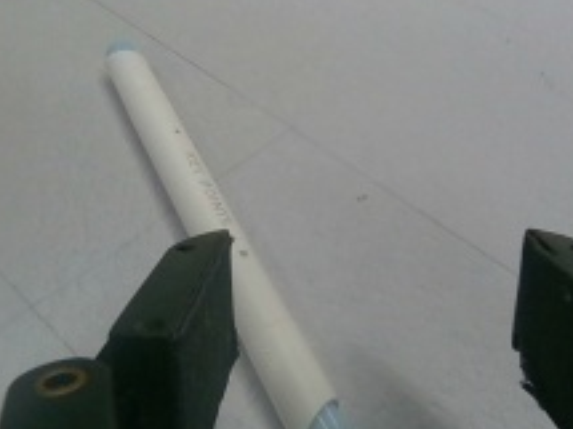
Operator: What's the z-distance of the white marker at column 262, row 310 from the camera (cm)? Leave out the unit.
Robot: 13.0
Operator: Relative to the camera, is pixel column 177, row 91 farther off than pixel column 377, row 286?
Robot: yes
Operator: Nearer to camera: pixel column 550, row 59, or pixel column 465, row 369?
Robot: pixel column 465, row 369
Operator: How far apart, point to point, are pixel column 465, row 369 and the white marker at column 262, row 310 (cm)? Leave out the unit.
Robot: 5.0
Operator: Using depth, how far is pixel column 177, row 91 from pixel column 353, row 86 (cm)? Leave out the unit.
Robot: 6.0
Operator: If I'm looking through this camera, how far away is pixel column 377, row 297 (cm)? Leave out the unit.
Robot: 14.6
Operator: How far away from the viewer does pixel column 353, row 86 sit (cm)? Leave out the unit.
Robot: 20.2
